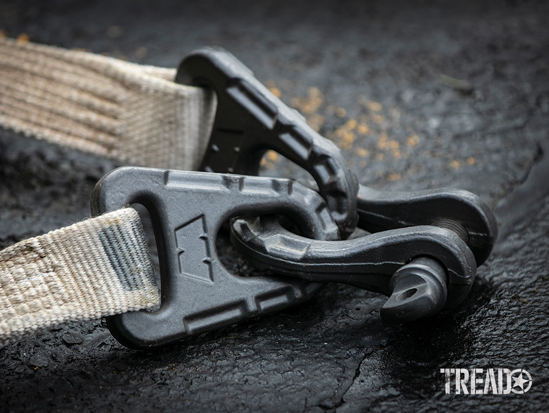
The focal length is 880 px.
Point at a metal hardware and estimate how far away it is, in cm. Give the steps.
Pixel: (387, 249)
Edge pixels: (240, 251), (492, 244)
Apparent size = sqrt((492 - 240)^2 + (251 - 244)^2) = 252 px
True size: about 12.5 cm
Depth = focal length * true size / apparent size = 880 * 12.5 / 252 = 43.7 cm
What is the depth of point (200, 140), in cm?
54.9
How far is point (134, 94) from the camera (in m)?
0.556
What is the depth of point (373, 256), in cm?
42.8
